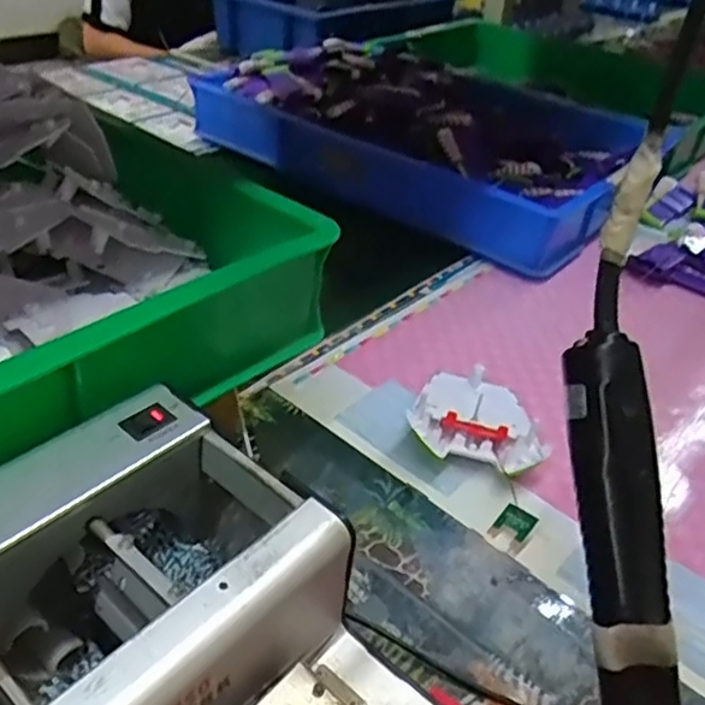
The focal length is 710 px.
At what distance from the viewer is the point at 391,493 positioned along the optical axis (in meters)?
0.475

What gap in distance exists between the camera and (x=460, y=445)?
0.497 meters

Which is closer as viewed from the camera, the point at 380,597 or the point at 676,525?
the point at 380,597

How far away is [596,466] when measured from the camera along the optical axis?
0.327 m

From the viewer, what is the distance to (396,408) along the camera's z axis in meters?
0.547

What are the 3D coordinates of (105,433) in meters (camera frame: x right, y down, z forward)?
(-0.104, 0.034, 0.296)

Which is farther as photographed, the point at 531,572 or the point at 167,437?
the point at 531,572

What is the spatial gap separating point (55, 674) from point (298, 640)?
110mm

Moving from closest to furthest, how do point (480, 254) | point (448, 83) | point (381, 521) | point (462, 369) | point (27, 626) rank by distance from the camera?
point (27, 626) < point (381, 521) < point (462, 369) < point (480, 254) < point (448, 83)

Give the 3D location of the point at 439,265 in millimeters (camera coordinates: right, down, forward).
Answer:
(99, -99, 797)

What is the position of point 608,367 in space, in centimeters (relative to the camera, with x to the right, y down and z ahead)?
(11.8, 0.7, 32.5)

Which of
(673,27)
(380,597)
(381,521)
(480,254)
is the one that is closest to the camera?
(380,597)

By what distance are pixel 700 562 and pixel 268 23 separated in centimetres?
107.0

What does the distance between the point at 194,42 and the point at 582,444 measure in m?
1.421

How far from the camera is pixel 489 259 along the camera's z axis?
72.9 cm

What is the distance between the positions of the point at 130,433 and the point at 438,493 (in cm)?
24.5

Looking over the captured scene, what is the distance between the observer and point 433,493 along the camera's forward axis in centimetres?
48.1

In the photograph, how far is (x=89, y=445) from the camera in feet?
0.948

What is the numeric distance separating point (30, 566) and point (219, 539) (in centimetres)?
10.1

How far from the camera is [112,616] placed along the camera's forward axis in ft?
0.896

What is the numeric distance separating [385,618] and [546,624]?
0.095 metres

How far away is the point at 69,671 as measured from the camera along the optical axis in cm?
31.7
